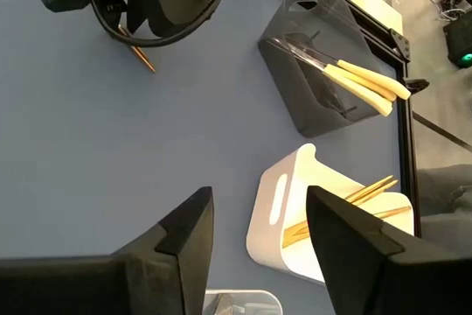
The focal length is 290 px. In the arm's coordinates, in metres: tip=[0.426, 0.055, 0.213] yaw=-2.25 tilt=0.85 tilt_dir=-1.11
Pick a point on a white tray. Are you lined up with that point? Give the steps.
White tray: pixel (270, 224)
Where the gripper would land if lowered straight down: (150, 246)
Gap right in the picture ≈ 0.110 m
Gap up in the picture ≈ 0.023 m
Picture right, in the arm's axes = (cos(yaw), sin(yaw)) = (cos(-2.25), sin(-2.25)) = (-0.628, -0.778)
Picture up, in the arm's axes = (-sin(yaw), cos(yaw)) = (0.778, -0.628)
Move = gap right × picture right + gap up × picture up = 0.110 × (-0.628, -0.778) + 0.023 × (0.778, -0.628) = (-0.051, -0.100) m
Goal = tip + move = (0.426, 0.055) + (-0.051, -0.100) = (0.375, -0.045) m
Distance to move = √((-0.051)² + (-0.100)²) = 0.112 m
Lined up (within 0.02 m)? 0.112 ≥ 0.02, so no
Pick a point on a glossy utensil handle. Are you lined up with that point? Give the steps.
Glossy utensil handle: pixel (385, 81)
Where the gripper would land if lowered straight down: (150, 246)
Gap right in the picture ≈ 0.280 m
Gap up in the picture ≈ 0.226 m
Picture right, in the arm's axes = (cos(yaw), sin(yaw)) = (cos(-2.25), sin(-2.25)) = (-0.628, -0.778)
Picture up, in the arm's axes = (-sin(yaw), cos(yaw)) = (0.778, -0.628)
Move = gap right × picture right + gap up × picture up = 0.280 × (-0.628, -0.778) + 0.226 × (0.778, -0.628) = (0.000, -0.360) m
Goal = tip + move = (0.426, 0.055) + (0.000, -0.360) = (0.426, -0.305) m
Distance to move = √(0.000² + (-0.360)²) = 0.360 m
Lined up (within 0.02 m)? 0.360 ≥ 0.02, so no
